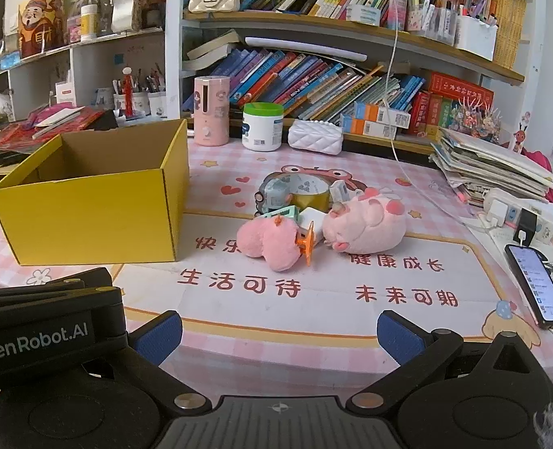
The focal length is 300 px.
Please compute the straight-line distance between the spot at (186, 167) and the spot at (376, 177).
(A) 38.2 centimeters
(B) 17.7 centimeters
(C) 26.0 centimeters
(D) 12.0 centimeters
A
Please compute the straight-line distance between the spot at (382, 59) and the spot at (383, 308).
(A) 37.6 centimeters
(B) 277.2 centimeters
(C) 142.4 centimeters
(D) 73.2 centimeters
D
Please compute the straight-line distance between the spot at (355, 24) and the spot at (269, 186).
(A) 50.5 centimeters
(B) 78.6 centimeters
A
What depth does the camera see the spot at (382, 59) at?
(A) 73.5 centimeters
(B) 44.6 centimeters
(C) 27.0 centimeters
A
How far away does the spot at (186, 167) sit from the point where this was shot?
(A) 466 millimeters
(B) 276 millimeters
A
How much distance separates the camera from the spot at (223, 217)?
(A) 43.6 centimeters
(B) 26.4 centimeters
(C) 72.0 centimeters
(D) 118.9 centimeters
A
